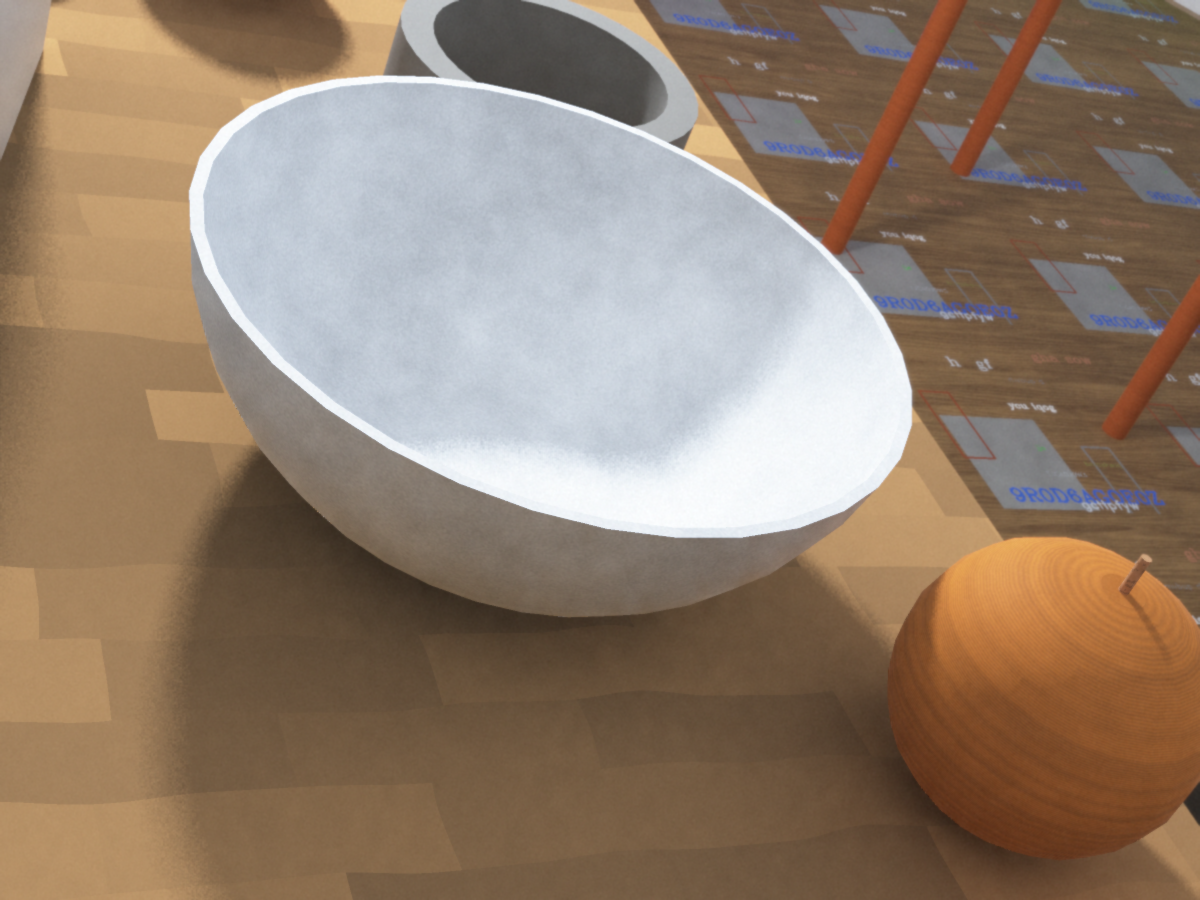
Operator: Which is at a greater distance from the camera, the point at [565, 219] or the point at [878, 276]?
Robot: The point at [878, 276].
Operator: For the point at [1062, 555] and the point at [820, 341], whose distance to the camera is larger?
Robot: The point at [820, 341].
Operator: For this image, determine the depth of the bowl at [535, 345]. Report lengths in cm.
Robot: 49.6cm.
